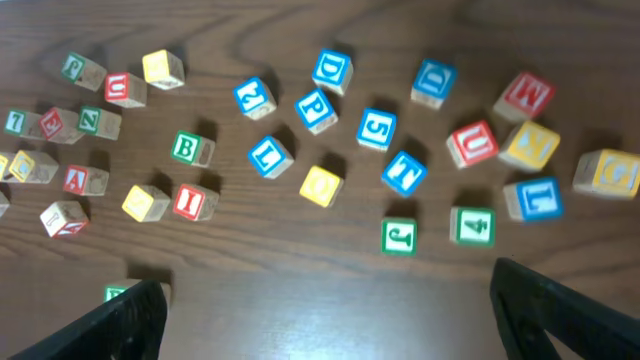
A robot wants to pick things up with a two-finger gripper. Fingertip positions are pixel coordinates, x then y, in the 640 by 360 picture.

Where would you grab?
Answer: [[405, 78], [457, 98]]

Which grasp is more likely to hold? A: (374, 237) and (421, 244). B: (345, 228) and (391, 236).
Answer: A

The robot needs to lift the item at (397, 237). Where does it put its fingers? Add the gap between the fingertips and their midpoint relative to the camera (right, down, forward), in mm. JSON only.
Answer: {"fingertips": [[371, 232], [425, 235]], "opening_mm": 50, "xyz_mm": [77, 53, 307]}

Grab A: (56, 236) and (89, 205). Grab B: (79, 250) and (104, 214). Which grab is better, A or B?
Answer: A

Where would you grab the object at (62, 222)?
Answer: [[61, 240], [72, 193]]

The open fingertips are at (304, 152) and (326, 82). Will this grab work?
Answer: No

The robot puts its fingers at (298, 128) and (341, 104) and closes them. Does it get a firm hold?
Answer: Yes

